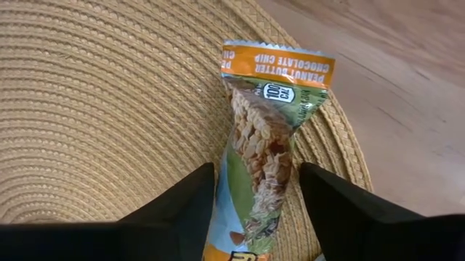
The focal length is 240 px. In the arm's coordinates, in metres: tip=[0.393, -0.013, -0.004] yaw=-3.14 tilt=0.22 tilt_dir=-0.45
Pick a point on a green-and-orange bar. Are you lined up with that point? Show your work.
Green-and-orange bar: at (265, 130)
Spot straight below the gripper: (258, 171)
Error right in the picture ≈ 0.004 m
Error up in the picture ≈ 0.025 m
Picture right, in the arm's axes = (cos(yaw), sin(yaw)) = (cos(-3.14), sin(-3.14)) = (-1.000, -0.002)
Picture up, in the arm's axes = (-sin(yaw), cos(yaw)) = (0.002, -1.000)
Move = error right * picture right + error up * picture up = 0.004 * (-1.000, -0.002) + 0.025 * (0.002, -1.000) = (-0.004, -0.025) m
Target = tip + move = (0.393, -0.013) + (-0.004, -0.025) = (0.389, -0.038) m
Length of the move = sqrt((-0.004)^2 + (-0.025)^2) = 0.025 m
Lined up (within 0.02 m)? 0.025 >= 0.02, so no
